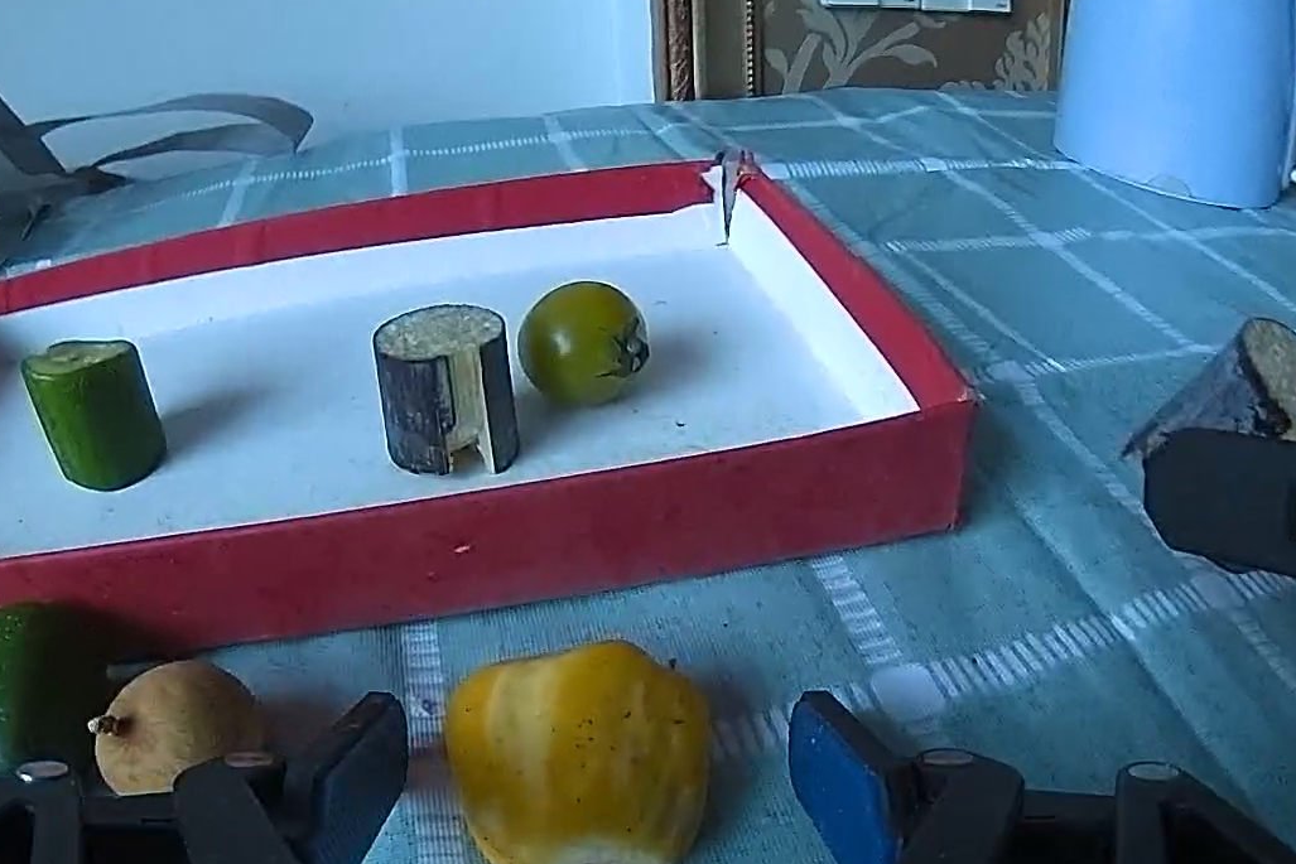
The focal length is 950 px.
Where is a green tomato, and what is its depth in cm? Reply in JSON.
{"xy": [586, 331], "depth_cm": 24.7}
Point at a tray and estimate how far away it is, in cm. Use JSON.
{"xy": [803, 389], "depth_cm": 26.6}
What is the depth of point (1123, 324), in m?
0.302
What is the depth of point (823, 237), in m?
0.277
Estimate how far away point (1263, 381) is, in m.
0.117
